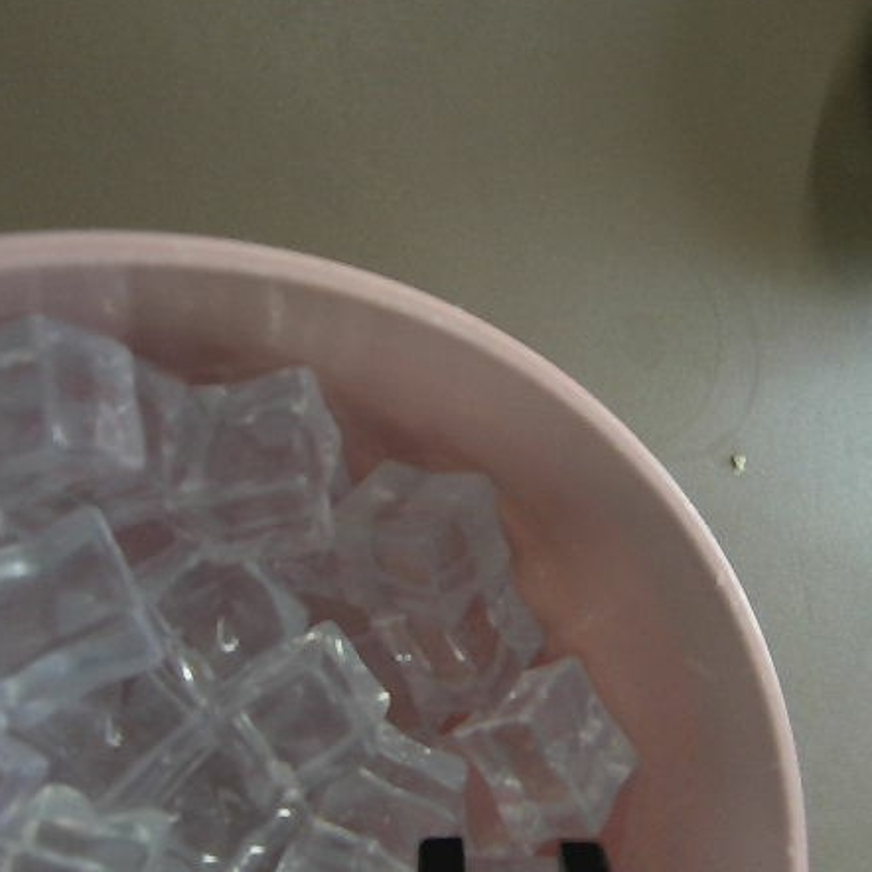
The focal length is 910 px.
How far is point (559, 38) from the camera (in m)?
0.240
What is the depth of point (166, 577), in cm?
14.9
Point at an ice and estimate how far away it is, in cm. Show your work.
Position in the image: (551, 752)
Edge pixels: (511, 692), (598, 834)
Size in pixels = √((598 - 511)² + (834 - 692)²) = 167 px
Actual size ≈ 3.1 cm
Distance from the camera = focal length × actual size / size in pixels = 910 × 3.1 / 167 = 16.9 cm
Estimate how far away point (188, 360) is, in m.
0.139
